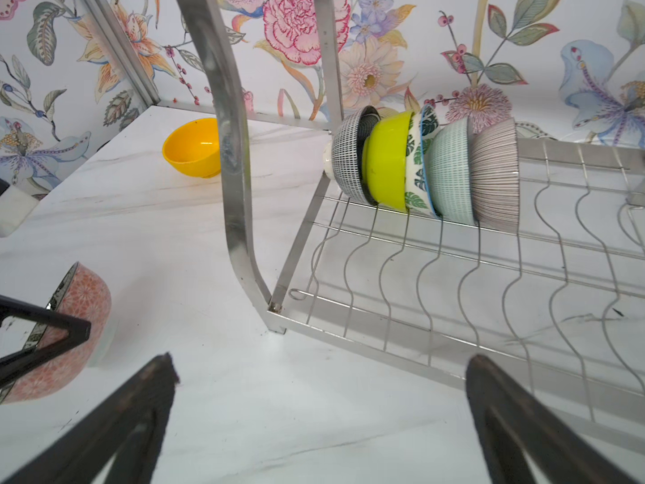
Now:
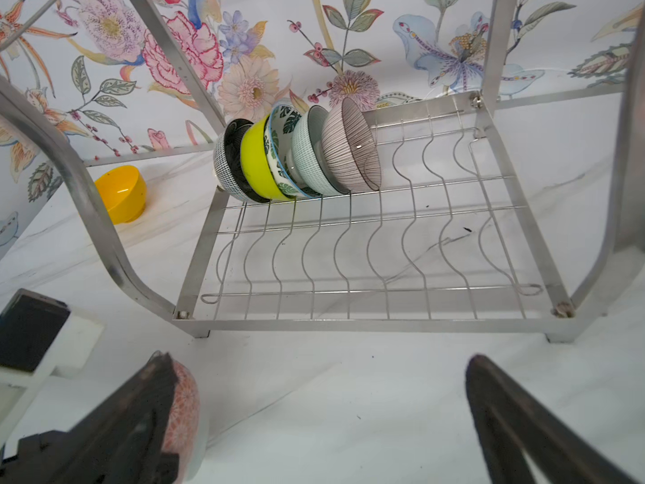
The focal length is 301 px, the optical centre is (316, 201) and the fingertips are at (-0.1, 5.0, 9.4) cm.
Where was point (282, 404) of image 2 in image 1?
[367, 447]
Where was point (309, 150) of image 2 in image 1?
[462, 166]
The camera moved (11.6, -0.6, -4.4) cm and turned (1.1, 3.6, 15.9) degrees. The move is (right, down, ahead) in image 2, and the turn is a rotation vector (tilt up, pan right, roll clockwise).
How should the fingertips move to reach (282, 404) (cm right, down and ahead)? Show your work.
Same point in image 1: (367, 447)
Lens distortion: small
Without the rotation = (367, 447) rotated by (-1.1, -3.6, -15.9) degrees = (415, 432)
Disparity in x = 415 - 282 = 133 px
Pixels from centre = 415 - 316 = 99 px
Depth = (focal length * move right - pixels from centre * move ahead) / disparity = (301 * 11.6 - 99 * (-4.4)) / 133 = (3491.6 - (-435.6)) / 133 = 3927.2 / 133 = 29.5 cm
Right of the camera ≈ -3.3 cm
Down from the camera ≈ 18.7 cm
From the fingertips = (right, down, depth) - fingertips = (-3.3, 18.7, 29.5) - (-0.1, 5.0, 9.4) = (-3.2, 13.7, 20.1) cm
Would the fingertips close on that exact spot? no
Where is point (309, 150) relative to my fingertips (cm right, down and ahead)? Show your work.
Same point in image 1: (462, 166)
Lens distortion: small
Without the rotation = (462, 166) rotated by (-1.1, -3.6, -15.9) degrees = (425, 138)
Disparity in x = 425 - 309 = 116 px
Pixels from centre = 425 - 316 = 109 px
Depth = (focal length * move right - pixels from centre * move ahead) / disparity = (301 * 11.6 - 109 * (-4.4)) / 116 = (3491.6 - (-479.6)) / 116 = 3971.2 / 116 = 34.2 cm
Right of the camera ≈ -0.8 cm
Down from the camera ≈ -5.5 cm
From the fingertips = (right, down, depth) - fingertips = (-0.8, -5.5, 34.2) - (-0.1, 5.0, 9.4) = (-0.7, -10.5, 24.8) cm
Would the fingertips close on that exact spot? no
